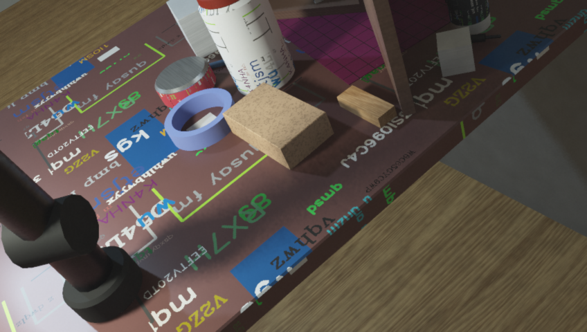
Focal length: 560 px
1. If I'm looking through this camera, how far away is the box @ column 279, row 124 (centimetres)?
Around 64.2 cm.
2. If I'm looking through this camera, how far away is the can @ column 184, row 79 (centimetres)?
Around 78.9 cm.
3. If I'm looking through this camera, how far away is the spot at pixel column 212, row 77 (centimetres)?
Around 81.0 cm.
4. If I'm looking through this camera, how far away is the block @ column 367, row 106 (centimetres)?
Around 64.3 cm.
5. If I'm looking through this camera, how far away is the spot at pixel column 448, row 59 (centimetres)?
Around 64.1 cm.
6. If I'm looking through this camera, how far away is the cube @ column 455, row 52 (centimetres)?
Around 63.4 cm.
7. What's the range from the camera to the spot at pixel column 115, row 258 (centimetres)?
Around 57.4 cm.
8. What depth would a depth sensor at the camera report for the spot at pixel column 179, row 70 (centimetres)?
Around 81.2 cm.
